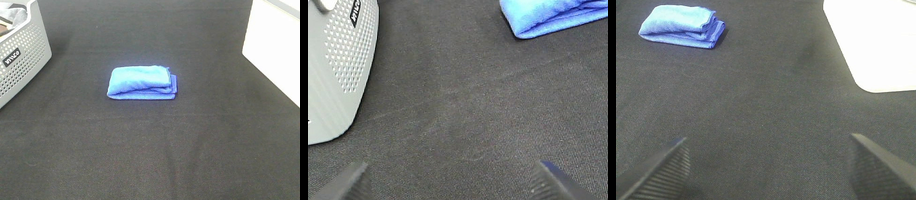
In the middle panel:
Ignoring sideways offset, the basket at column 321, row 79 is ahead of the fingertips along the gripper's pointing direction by 10.6 inches.
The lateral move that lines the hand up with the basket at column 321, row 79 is 5.7 inches left.
